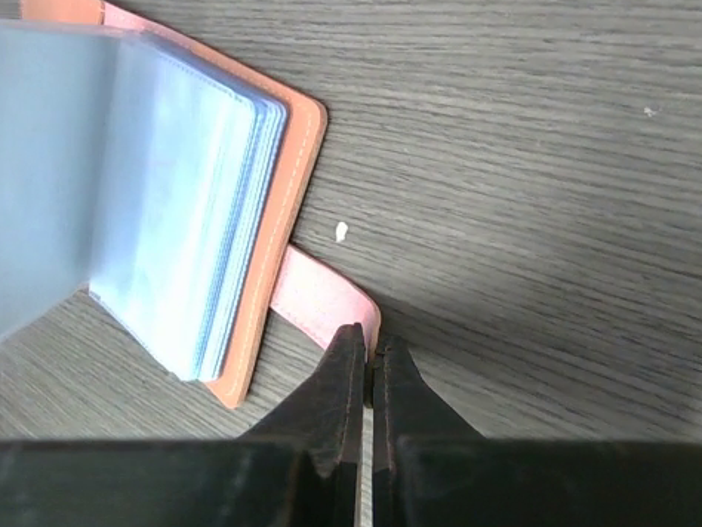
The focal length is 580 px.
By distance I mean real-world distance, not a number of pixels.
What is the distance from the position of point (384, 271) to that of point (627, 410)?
2.63 inches

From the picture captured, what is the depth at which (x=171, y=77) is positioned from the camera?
171mm

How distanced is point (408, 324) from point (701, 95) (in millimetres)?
83

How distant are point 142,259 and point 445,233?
100mm

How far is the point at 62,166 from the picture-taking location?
0.172 metres

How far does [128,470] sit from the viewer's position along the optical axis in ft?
0.112

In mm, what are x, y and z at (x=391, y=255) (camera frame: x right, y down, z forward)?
(11, -2, 150)

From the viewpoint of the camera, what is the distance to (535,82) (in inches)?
4.76

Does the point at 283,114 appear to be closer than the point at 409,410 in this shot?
No

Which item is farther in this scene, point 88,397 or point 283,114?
point 88,397

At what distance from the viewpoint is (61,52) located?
0.161 m

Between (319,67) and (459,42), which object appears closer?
(459,42)

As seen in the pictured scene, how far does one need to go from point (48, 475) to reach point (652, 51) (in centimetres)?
11.6

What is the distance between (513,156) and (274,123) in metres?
0.064

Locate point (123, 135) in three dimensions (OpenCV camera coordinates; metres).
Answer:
(-0.070, -0.039, 0.183)

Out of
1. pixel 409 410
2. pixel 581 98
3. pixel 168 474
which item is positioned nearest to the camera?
pixel 168 474

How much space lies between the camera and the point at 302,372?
178mm

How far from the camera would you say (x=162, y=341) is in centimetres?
18.9

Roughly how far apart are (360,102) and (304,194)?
31 millimetres

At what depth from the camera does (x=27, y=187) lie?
0.163 metres

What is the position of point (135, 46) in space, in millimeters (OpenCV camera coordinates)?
(-64, -65, 178)

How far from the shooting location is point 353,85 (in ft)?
0.493

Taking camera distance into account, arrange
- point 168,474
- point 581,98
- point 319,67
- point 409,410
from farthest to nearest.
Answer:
1. point 319,67
2. point 581,98
3. point 409,410
4. point 168,474
